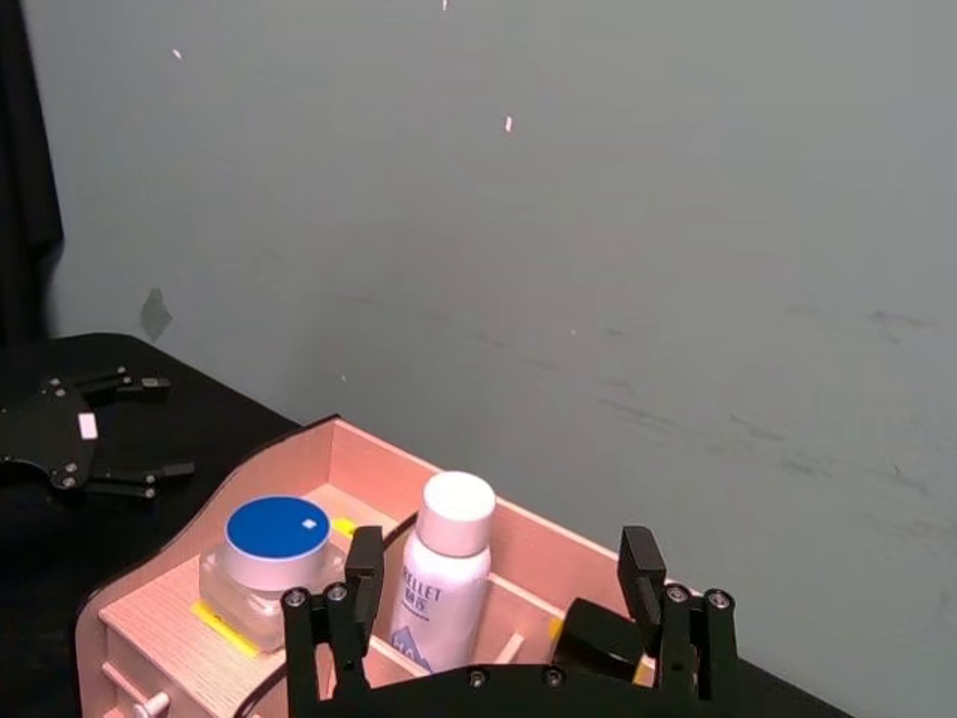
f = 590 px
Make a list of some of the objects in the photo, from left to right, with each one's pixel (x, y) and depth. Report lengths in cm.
1. pink wooden organizer box: [139, 637]; 29.3 cm
2. jar with blue lid: [272, 545]; 29.4 cm
3. white bottle: [446, 566]; 27.1 cm

